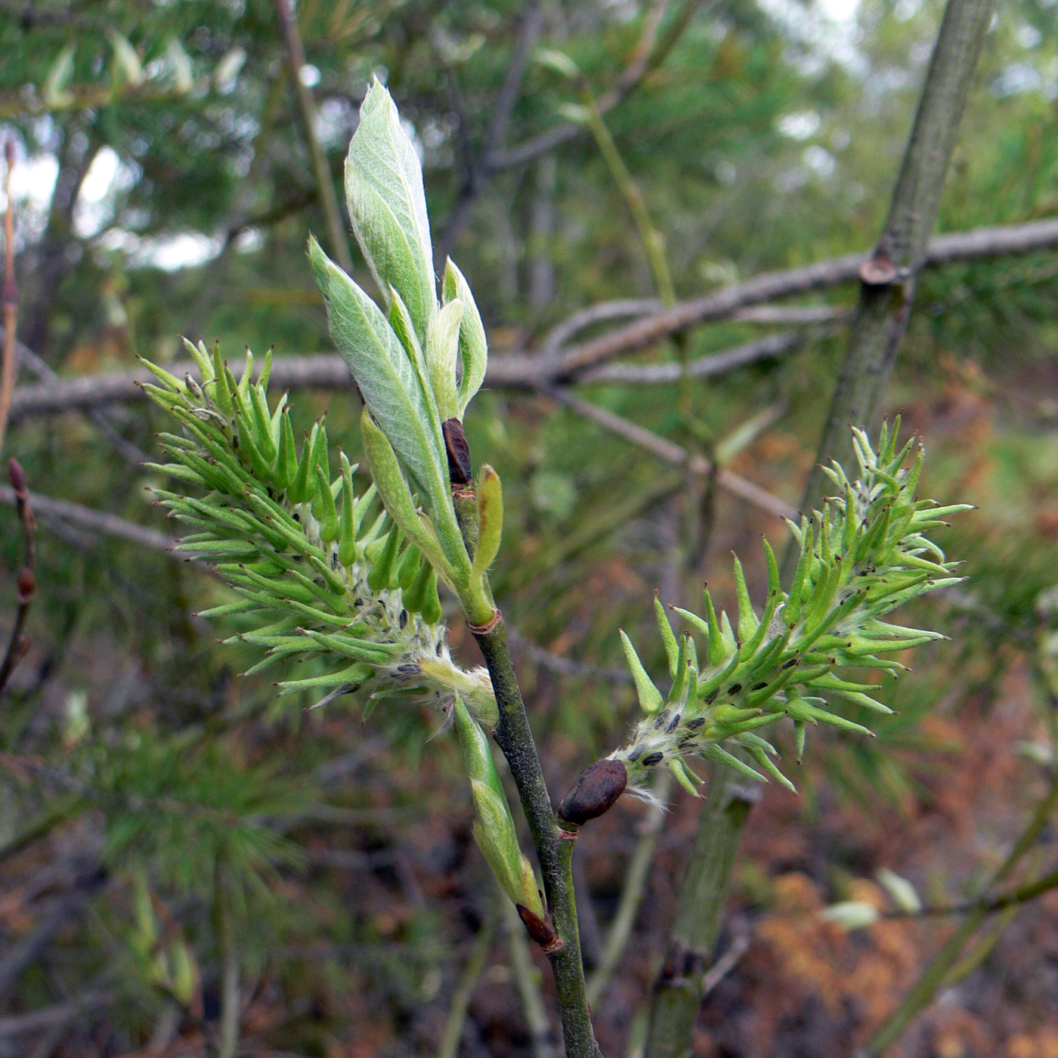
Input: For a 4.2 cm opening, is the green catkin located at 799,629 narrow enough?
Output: yes
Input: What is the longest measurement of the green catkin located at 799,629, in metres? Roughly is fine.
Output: 0.04 m
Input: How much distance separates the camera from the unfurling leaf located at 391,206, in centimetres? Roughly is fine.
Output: 10 cm
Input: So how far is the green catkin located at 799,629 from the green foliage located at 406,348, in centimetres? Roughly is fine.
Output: 5 cm
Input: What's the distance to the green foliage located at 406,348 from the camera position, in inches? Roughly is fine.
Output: 4 in
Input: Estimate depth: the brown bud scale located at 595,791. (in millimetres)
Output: 100 mm
